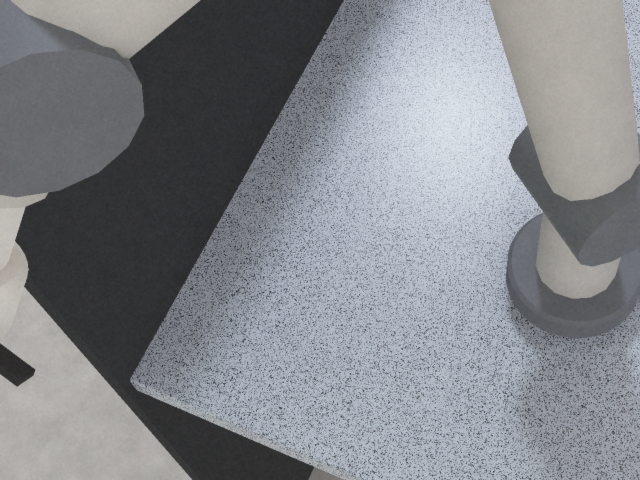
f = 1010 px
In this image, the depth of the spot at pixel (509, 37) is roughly 598 millimetres.
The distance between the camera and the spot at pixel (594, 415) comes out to 926 millimetres.
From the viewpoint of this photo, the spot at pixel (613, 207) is 766 millimetres away.
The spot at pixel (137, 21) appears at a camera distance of 457 millimetres.
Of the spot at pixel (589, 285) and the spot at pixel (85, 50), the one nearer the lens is the spot at pixel (85, 50).
